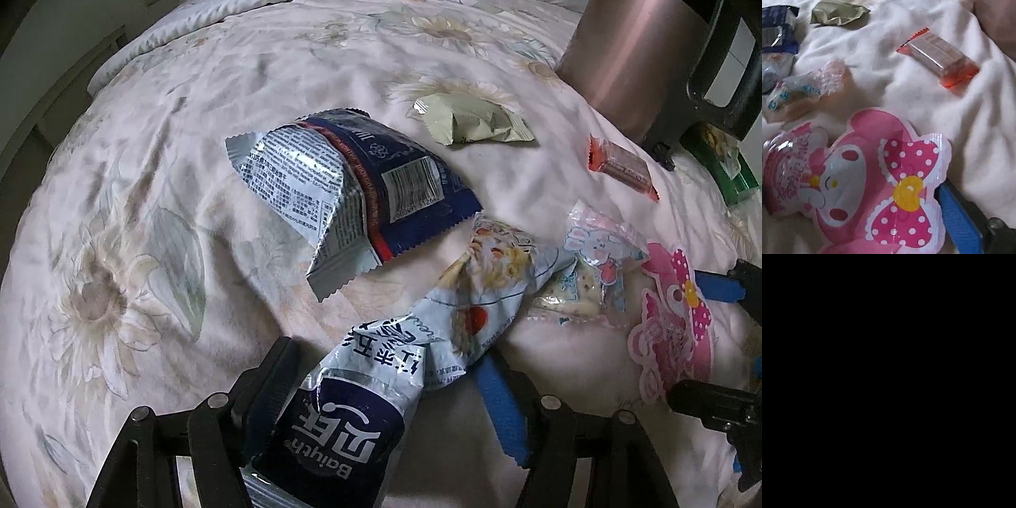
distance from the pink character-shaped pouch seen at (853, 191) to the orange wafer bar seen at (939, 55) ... 104 mm.
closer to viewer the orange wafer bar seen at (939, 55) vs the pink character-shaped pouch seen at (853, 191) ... The pink character-shaped pouch.
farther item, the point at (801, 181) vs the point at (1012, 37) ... The point at (1012, 37).
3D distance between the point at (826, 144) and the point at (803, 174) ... 22 mm.
